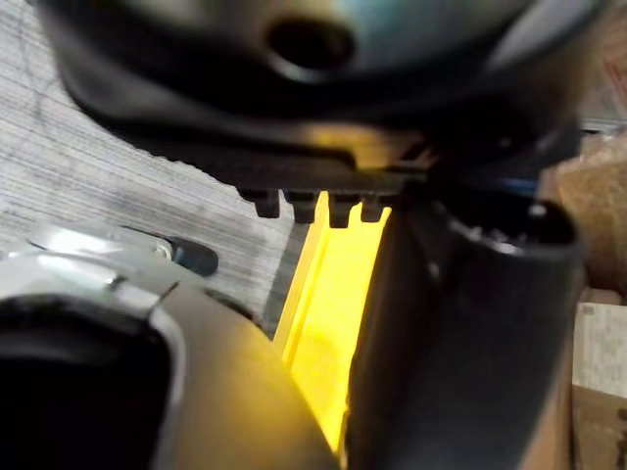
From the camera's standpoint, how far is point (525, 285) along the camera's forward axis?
42 millimetres

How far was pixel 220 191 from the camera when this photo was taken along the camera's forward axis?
58.6 centimetres

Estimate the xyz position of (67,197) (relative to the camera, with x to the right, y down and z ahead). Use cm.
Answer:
(-40.9, -8.6, 46.0)

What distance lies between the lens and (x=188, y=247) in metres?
0.532

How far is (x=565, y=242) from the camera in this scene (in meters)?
0.045

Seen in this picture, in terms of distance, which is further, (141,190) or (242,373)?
(141,190)

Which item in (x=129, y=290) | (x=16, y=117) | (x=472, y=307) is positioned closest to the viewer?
(x=472, y=307)

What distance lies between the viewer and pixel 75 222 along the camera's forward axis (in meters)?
0.466

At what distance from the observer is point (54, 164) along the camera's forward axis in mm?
451

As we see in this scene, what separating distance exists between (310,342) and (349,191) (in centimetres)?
42.3

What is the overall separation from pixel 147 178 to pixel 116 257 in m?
0.519

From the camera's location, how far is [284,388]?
0.078 m

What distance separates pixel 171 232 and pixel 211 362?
539mm

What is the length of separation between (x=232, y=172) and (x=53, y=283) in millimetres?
55

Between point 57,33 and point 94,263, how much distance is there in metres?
0.053

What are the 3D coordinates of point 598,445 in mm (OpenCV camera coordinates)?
(297, 211, 311)

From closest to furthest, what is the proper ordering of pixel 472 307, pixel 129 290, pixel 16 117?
1. pixel 472 307
2. pixel 129 290
3. pixel 16 117

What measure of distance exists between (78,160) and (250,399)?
0.581 m

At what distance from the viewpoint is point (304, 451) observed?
0.064m

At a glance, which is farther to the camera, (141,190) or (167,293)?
(141,190)

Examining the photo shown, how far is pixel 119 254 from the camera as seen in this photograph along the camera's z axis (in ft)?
0.295

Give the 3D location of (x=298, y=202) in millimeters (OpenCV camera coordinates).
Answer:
(-8, -15, 89)

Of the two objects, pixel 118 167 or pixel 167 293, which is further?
pixel 118 167
